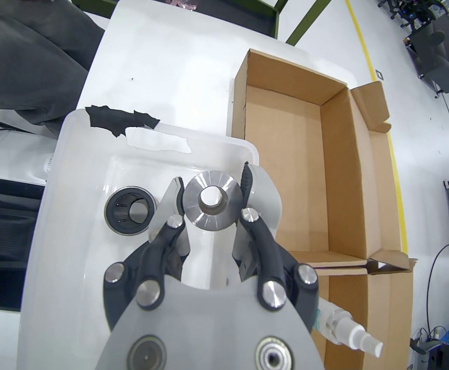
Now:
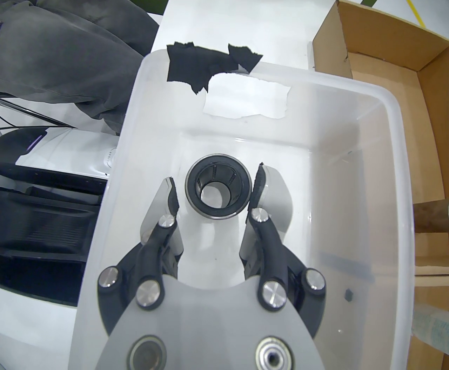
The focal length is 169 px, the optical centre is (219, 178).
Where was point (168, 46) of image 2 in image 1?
[87, 108]
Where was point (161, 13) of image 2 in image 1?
[108, 17]
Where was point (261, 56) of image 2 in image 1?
[158, 120]
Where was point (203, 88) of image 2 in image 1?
[121, 134]
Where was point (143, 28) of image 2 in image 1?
[87, 38]
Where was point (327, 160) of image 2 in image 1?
hidden
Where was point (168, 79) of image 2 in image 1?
[91, 125]
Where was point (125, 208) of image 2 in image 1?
[55, 230]
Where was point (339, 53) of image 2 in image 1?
[242, 100]
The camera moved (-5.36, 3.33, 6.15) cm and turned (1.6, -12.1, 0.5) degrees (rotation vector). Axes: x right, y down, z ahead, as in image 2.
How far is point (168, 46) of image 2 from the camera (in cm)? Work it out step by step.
In image 1: (87, 108)
Lens distortion: too large to triangulate
Depth by eye ≈ 11.5 cm
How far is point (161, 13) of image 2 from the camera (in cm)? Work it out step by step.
In image 1: (108, 17)
Lens distortion: too large to triangulate
Depth by eye ≈ 48.6 cm
